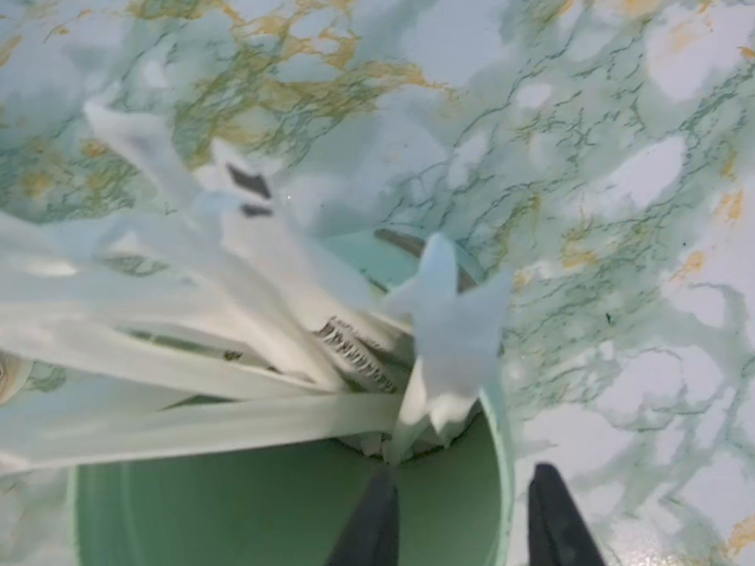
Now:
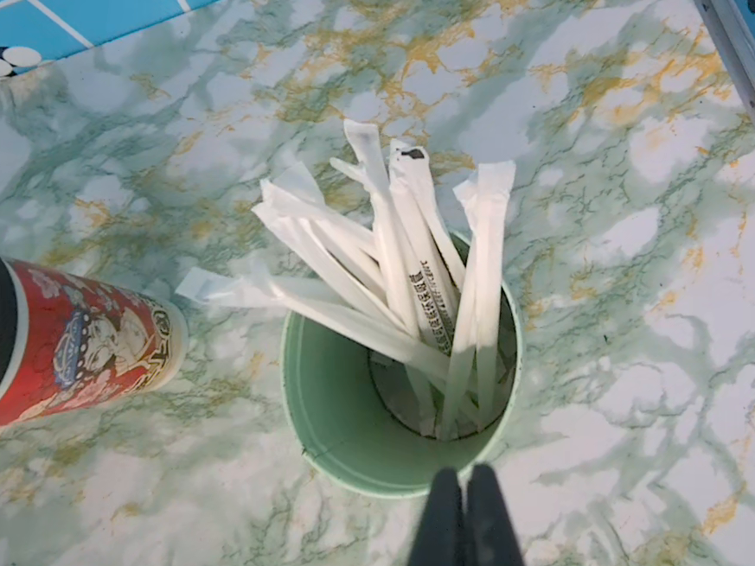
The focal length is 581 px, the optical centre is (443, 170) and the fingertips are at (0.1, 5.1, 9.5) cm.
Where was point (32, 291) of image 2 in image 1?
out of view
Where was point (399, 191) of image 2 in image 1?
[247, 253]
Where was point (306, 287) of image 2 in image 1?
[101, 409]
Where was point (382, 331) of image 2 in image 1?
[268, 416]
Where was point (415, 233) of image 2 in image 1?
[301, 295]
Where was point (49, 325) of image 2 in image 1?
out of view
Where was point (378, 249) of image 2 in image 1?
[236, 327]
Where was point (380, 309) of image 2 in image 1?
[269, 379]
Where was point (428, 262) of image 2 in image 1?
[339, 316]
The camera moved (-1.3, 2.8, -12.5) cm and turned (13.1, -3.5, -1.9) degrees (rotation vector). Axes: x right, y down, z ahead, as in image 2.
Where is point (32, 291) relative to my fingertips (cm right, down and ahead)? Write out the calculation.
Same point in image 1: out of view, so can't triangulate
Depth ≈ 27.0 cm
Right of the camera ≈ -19.3 cm
Down from the camera ≈ 5.3 cm
Offset = (right, down, depth) − fingertips = (-19.3, 5.3, 27.0) − (0.1, 5.1, 9.5) = (-19.4, 0.2, 17.5) cm
Would closing now pinch that exact spot? no
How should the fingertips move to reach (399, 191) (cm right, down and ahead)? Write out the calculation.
Same point in image 1: (247, 253)
Lens distortion: small
Without the rotation = (247, 253) rotated by (-13.1, 3.5, 1.9) degrees = (271, 386)
Shift in y = 386 − 191 = 195 px
Pixels from centre = 386 − 170 = 216 px
Depth = (focal length × move down − pixels from centre × move ahead) / shift = (581 × 2.8 − 216 × (-12.5)) / 195 = (1626.8 − (-2700)) / 195 = 4326.8 / 195 = 22.2 cm
Right of the camera = (x − centre x) × depth / focal length = (399 − 443) × 22.2 / 581 = -1.7 cm
Down from the camera = (y − centre y) × depth / focal length = (191 − 170) × 22.2 / 581 = 0.8 cm
Offset = (right, down, depth) − fingertips = (-1.7, 0.8, 22.2) − (0.1, 5.1, 9.5) = (-1.8, -4.3, 12.7) cm
Would closing now pinch that exact spot? no
